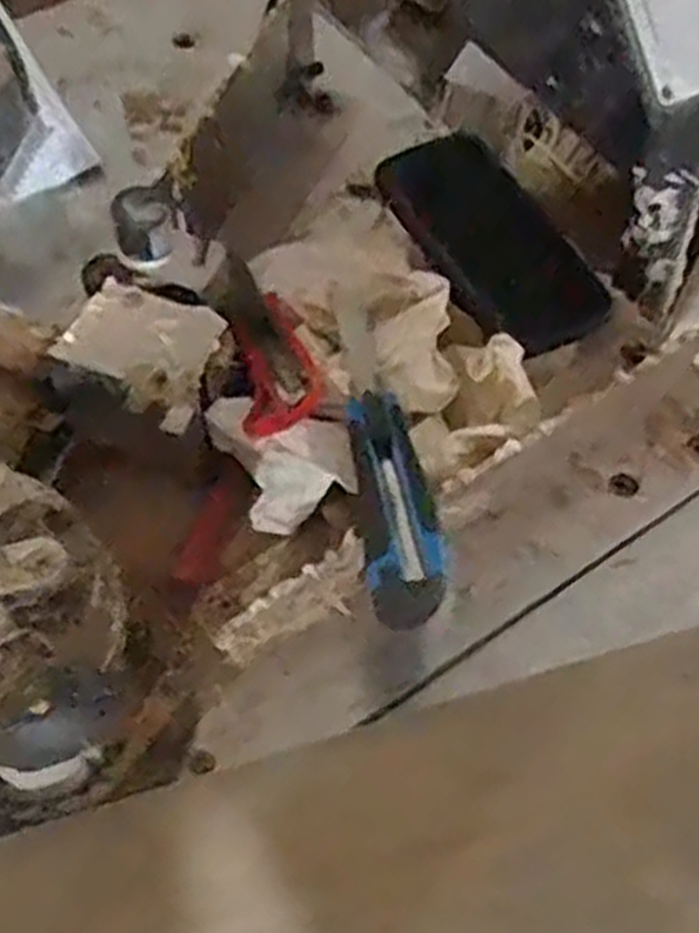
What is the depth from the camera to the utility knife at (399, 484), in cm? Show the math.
Edge pixels: (358, 300), (397, 633)
Real size parallel to the image plane ≈ 17.9 cm
Size in the image = √((397 − 358)² + (633 − 300)²) = 335 px
Focal length ≈ 1000 px
Depth = focal length × real size / size in the image = 1000 × 17.9 / 335 = 53.4 cm
